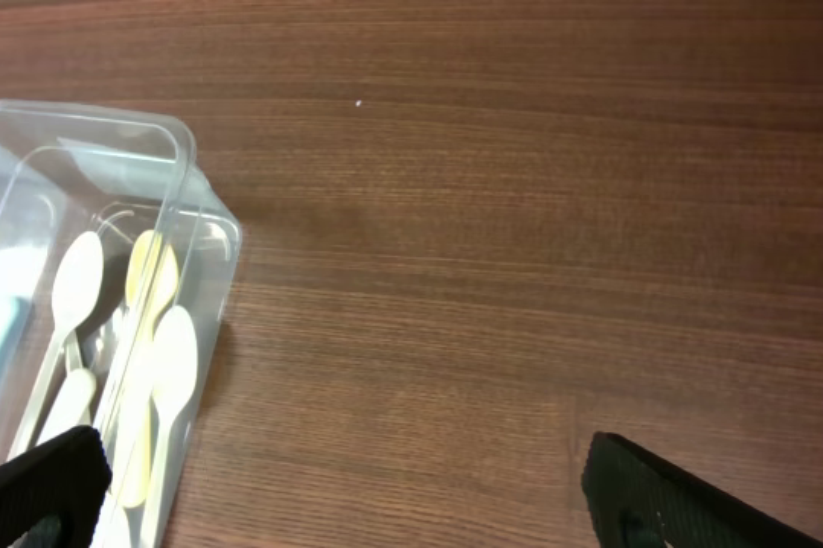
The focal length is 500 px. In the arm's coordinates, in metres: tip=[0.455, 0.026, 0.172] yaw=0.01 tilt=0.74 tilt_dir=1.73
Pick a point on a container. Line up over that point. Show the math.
Container: pixel (35, 172)
Spot straight below the gripper: (390, 434)
Gap right in the image ≈ -0.204 m
Gap up in the image ≈ 0.146 m
Image right, in the arm's axes = (cos(yaw), sin(yaw)) = (cos(0.01), sin(0.01)) = (1.000, 0.010)
Image up, in the arm's axes = (-sin(yaw), cos(yaw)) = (-0.010, 1.000)
Move = gap right × image right + gap up × image up = -0.204 × (1.000, 0.010) + 0.146 × (-0.010, 1.000) = (-0.205, 0.144) m
Goal = tip + move = (0.455, 0.026) + (-0.205, 0.144) = (0.250, 0.170) m
Length of the move = √((-0.205)² + 0.144²) = 0.251 m
Lined up before moving (within 0.02 m)? 0.251 ≥ 0.02, so no
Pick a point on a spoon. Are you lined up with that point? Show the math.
Spoon: pixel (76, 288)
Spot straight below the gripper: (390, 434)
Gap right in the image ≈ -0.190 m
Gap up in the image ≈ 0.084 m
Image right, in the arm's axes = (cos(yaw), sin(yaw)) = (cos(0.01), sin(0.01)) = (1.000, 0.010)
Image up, in the arm's axes = (-sin(yaw), cos(yaw)) = (-0.010, 1.000)
Move = gap right × image right + gap up × image up = -0.190 × (1.000, 0.010) + 0.084 × (-0.010, 1.000) = (-0.191, 0.082) m
Goal = tip + move = (0.455, 0.026) + (-0.191, 0.082) = (0.264, 0.108) m
Length of the move = √((-0.191)² + 0.082²) = 0.208 m
Lined up (within 0.02 m)? 0.208 ≥ 0.02, so no
